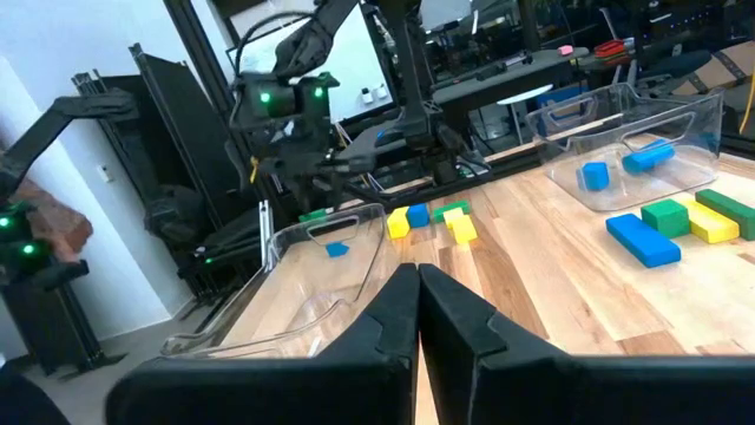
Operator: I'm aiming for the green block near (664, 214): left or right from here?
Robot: right
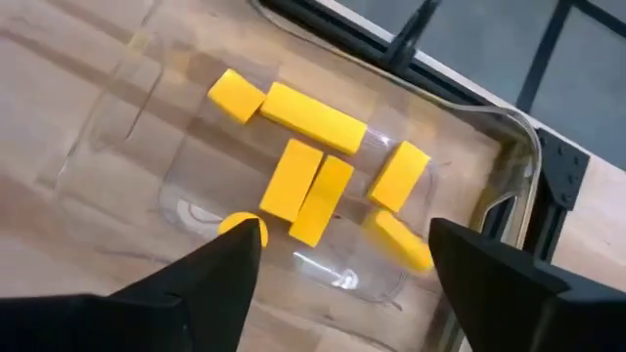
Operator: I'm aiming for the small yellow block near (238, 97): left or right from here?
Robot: left
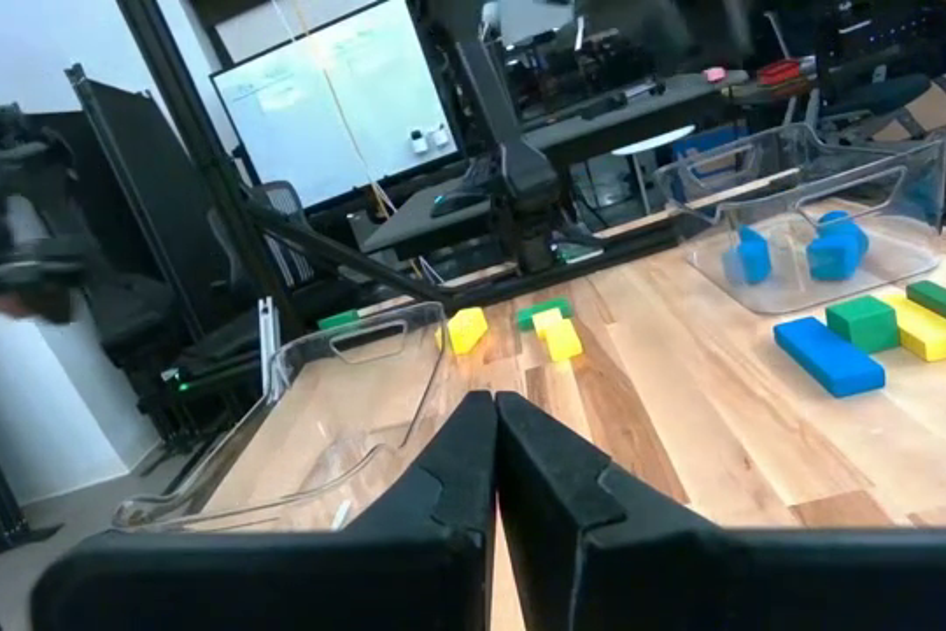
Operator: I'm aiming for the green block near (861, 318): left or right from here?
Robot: right
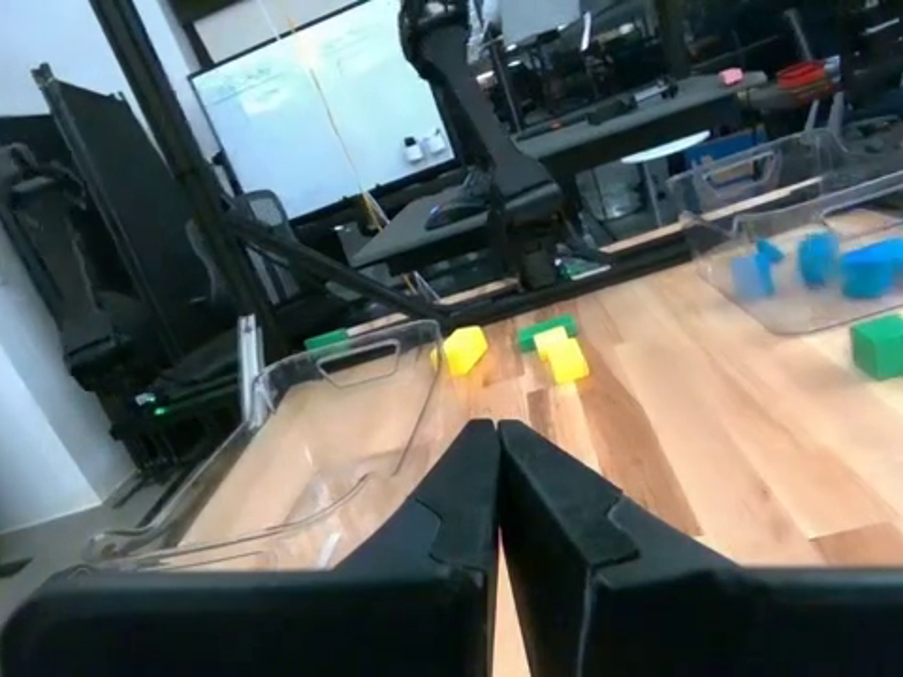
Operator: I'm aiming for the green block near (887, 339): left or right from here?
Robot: right
